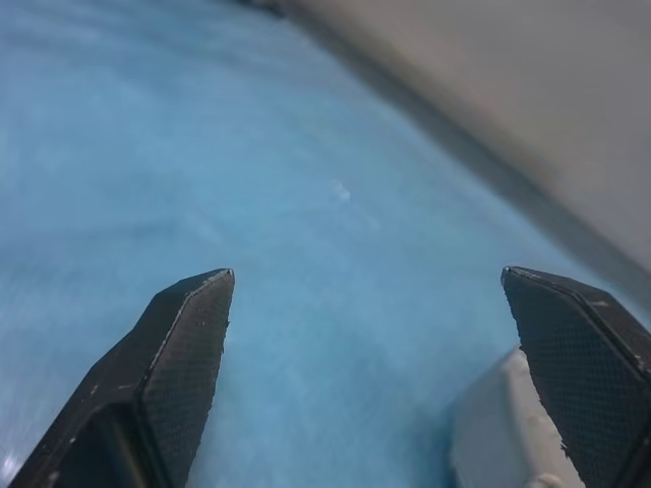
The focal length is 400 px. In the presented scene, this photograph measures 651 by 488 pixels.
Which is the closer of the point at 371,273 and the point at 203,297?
the point at 203,297

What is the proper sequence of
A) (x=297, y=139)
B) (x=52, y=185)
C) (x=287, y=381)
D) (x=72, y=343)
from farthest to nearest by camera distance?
(x=297, y=139), (x=52, y=185), (x=287, y=381), (x=72, y=343)

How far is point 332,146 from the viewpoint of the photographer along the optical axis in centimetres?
35.6

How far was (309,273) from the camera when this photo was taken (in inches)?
7.64

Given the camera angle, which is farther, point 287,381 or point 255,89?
point 255,89

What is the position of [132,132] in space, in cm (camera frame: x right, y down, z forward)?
(-10.8, -6.5, 22.0)

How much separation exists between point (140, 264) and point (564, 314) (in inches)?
5.39

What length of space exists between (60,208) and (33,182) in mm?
18

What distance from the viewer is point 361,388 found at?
0.500 feet

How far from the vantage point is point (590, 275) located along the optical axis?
41.2 centimetres

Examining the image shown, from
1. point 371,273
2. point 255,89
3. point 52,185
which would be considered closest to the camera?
point 52,185

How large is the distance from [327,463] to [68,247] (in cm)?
11.5

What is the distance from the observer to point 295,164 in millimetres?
290

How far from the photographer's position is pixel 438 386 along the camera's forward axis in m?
0.174

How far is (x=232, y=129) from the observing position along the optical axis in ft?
0.937

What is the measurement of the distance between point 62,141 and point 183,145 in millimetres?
64

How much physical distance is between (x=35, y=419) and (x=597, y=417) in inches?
4.81

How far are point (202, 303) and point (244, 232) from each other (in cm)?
11.4

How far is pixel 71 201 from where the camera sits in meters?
0.158

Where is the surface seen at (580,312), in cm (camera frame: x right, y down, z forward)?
(4.7, 1.2, 7.3)

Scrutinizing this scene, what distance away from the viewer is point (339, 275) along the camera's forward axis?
0.205m

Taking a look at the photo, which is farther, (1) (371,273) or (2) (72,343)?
(1) (371,273)

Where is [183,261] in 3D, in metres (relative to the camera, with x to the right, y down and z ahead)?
(-0.057, 0.005, 0.161)
